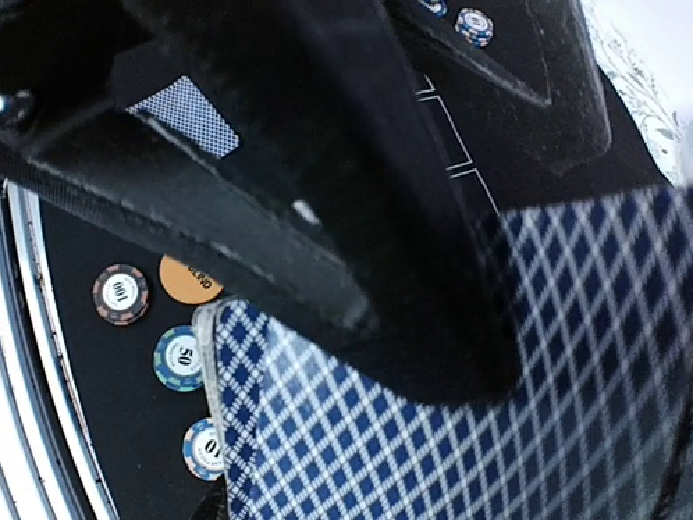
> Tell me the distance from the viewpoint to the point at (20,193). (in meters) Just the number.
0.311
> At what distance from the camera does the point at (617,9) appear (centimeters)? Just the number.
51.5
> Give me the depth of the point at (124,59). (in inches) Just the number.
14.1
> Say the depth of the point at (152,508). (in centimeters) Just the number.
26.4
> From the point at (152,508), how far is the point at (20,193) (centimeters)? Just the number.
25.7
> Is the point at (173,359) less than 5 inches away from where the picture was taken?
Nope
